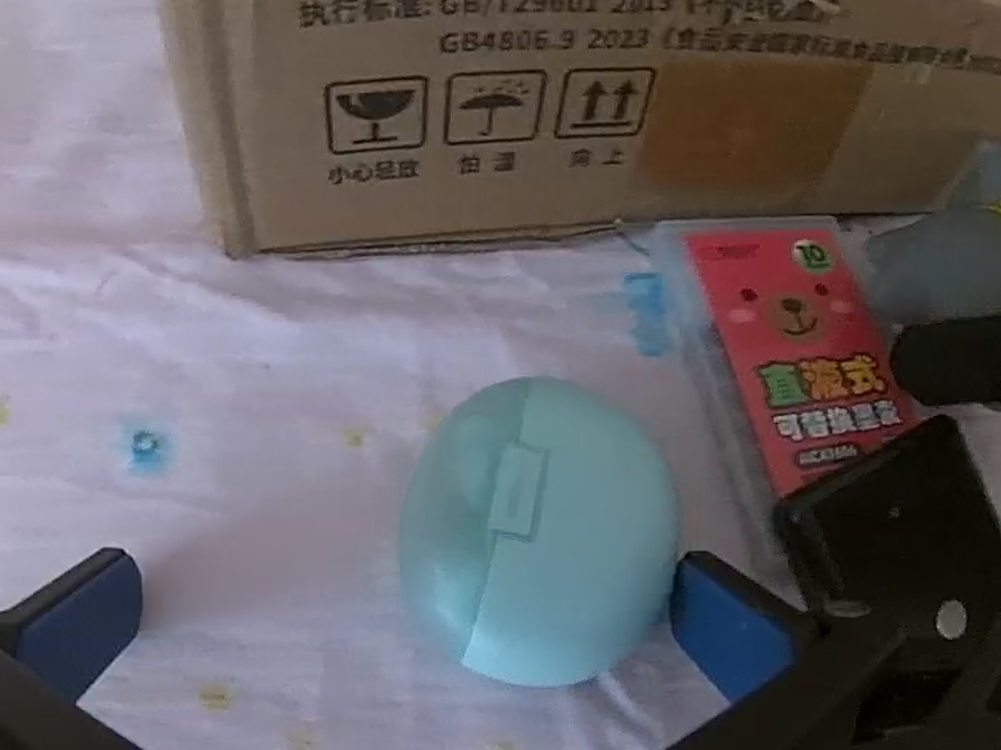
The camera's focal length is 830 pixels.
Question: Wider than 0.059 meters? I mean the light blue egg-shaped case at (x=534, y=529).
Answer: no

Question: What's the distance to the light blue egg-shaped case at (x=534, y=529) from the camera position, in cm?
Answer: 13.2 centimeters

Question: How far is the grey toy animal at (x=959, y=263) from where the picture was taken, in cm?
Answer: 15.5 centimeters

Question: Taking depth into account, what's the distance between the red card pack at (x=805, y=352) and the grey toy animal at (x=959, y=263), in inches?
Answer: 1.7 inches

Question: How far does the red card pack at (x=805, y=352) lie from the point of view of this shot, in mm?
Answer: 172 millimeters

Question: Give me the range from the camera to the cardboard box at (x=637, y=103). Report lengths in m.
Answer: 0.164 meters

